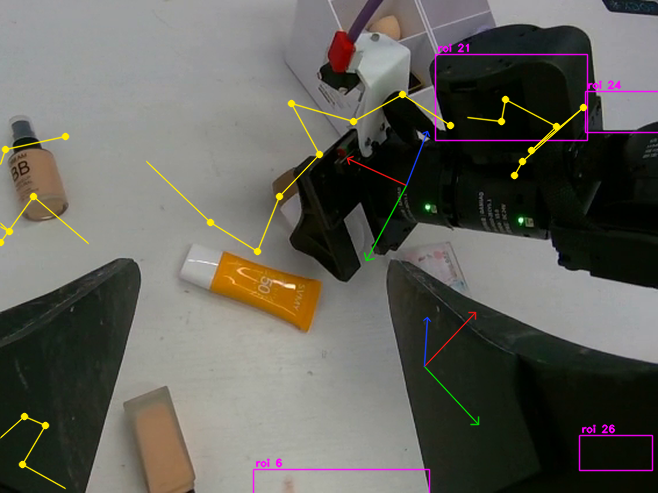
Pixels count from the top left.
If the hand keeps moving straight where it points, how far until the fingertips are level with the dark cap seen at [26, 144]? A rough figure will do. 21 centimetres
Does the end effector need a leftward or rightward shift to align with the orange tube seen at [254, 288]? left
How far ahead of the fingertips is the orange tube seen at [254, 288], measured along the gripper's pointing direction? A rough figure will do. 11 centimetres
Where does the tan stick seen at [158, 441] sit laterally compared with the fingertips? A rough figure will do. left: 7 centimetres
